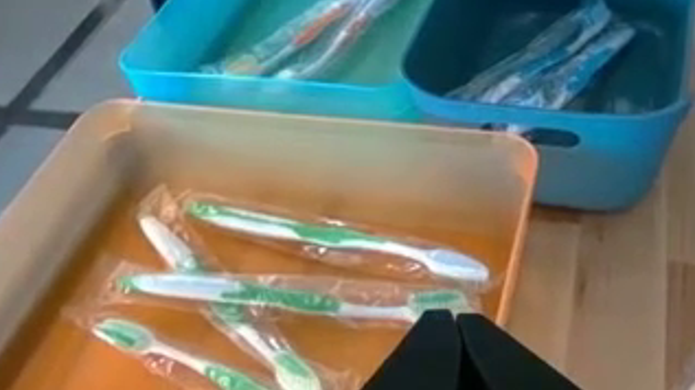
What distance separates the orange bin at (12, 303) from the camera in centimeters?

37.1

which is deeper pixel (441, 66) or pixel (33, 42)

pixel (33, 42)

How much farther off is pixel (325, 73) than pixel (586, 373) in centimeters?

18.4

What's nearer the camera in this picture, pixel (12, 150) or pixel (362, 82)?

pixel (362, 82)

Camera distance of pixel (86, 369) in centimeters?

36.3

